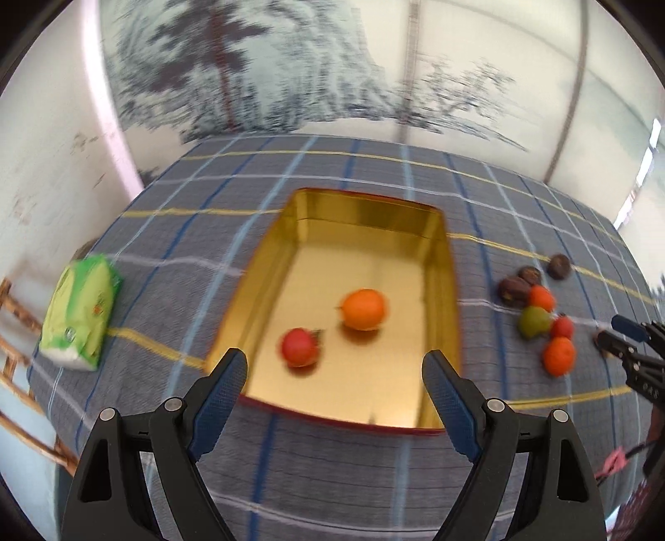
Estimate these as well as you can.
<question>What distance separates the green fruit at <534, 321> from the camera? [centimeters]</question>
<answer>19.6 centimeters</answer>
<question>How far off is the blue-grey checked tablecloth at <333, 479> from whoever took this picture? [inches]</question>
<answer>5.8 inches</answer>
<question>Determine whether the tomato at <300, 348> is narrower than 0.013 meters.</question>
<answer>no</answer>
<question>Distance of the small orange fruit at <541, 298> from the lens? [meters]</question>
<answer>0.213 meters</answer>
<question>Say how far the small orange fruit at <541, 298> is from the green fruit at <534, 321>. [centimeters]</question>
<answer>4.0 centimeters</answer>
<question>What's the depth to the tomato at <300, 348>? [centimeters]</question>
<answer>18.7 centimeters</answer>
